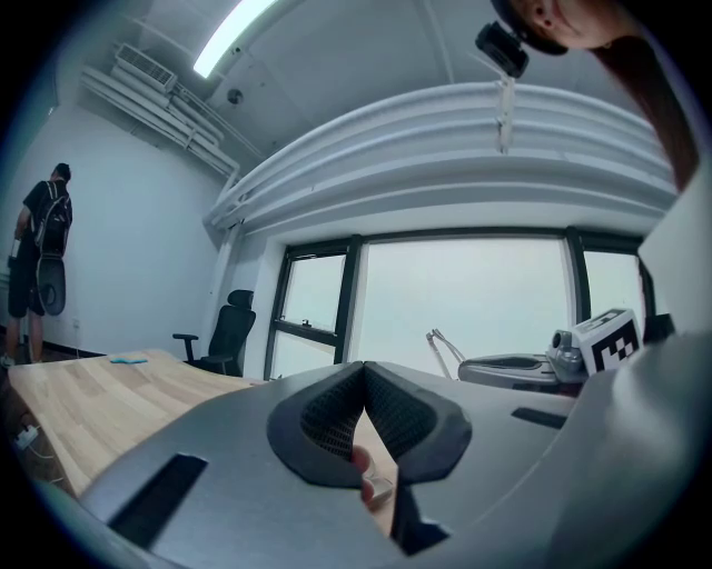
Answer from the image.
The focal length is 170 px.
Depth to the surface at [437, 329], please. Tell me briefly. -> Close to 1.05 meters.
Compute the depth of the surface at [244, 230] in camera coordinates. Tell me briefly. -> Close to 1.91 meters.
what is distance of the surface at [493, 209] to the camera
Answer in a sentence. -> It's about 0.78 meters away.
